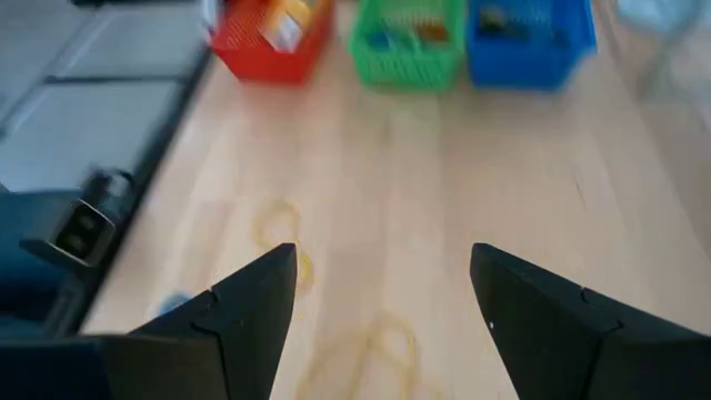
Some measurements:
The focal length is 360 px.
Against the red bin at (256, 61), is the green basket at (423, 68) positioned right or left in this shot? Right.
Say the robot moves its gripper 120 mm forward in the direction it's pointing. Would the fingertips end up past where they'd be level with the green basket at (423, 68)? No.
